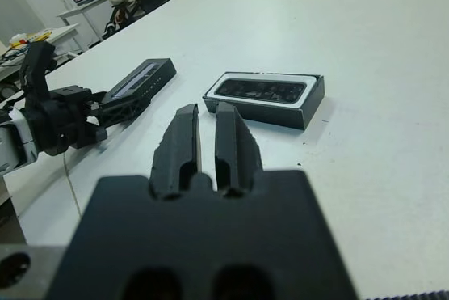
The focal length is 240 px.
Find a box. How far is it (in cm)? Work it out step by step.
Pixel: (268, 111)
Opposite edges: (203, 96), (320, 102)
Apparent span = √((320 − 203)² + (102 − 96)²) = 117 px
Physical span ≈ 10.9 cm
Distance from the camera = focal length × physical span ÷ apparent span = 240 × 10.9 ÷ 117 = 22.4 cm
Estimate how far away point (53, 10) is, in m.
3.32
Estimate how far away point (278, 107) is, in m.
0.19
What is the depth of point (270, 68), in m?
0.29
